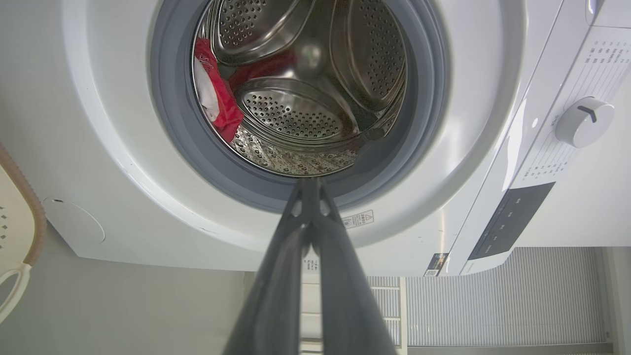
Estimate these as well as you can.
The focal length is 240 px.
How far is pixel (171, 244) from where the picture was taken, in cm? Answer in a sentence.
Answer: The camera is separated from pixel (171, 244) by 41.9 centimeters.
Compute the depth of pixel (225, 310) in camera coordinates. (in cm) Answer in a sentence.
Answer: The range from the camera to pixel (225, 310) is 129.3 centimeters.
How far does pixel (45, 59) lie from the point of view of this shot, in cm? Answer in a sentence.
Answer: From the lens, pixel (45, 59) is about 25.5 centimeters away.
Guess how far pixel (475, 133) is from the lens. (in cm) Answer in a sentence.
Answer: The distance from the camera to pixel (475, 133) comes out to 29.7 centimeters.
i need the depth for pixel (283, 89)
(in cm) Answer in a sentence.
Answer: From the viewpoint of this photo, pixel (283, 89) is 66.6 centimeters away.
